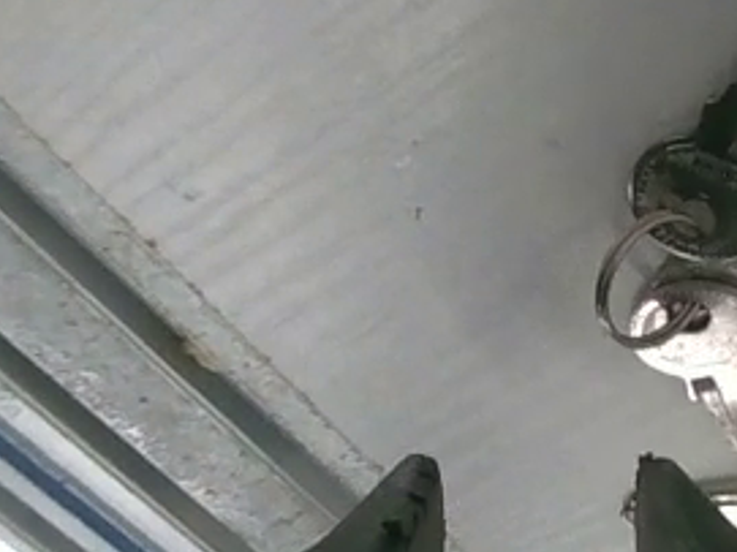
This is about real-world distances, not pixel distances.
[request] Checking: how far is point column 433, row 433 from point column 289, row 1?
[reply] 7.4 centimetres
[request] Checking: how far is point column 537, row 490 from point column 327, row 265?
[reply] 5.4 centimetres
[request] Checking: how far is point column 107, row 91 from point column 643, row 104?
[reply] 7.5 centimetres
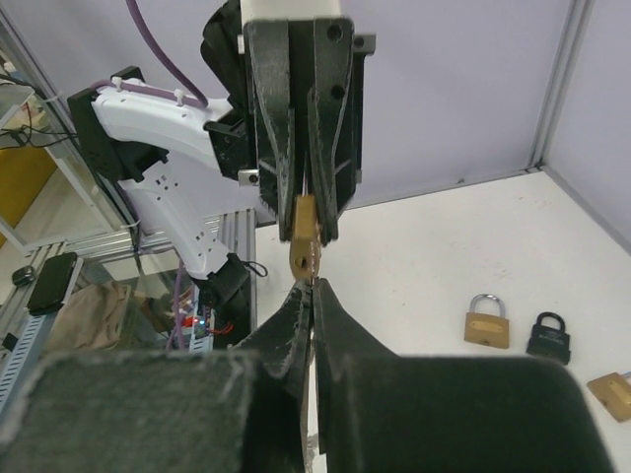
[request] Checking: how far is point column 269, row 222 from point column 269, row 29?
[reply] 78.4 centimetres
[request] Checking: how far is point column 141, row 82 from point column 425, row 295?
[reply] 55.9 centimetres
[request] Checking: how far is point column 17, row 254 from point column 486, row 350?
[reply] 261.6 centimetres
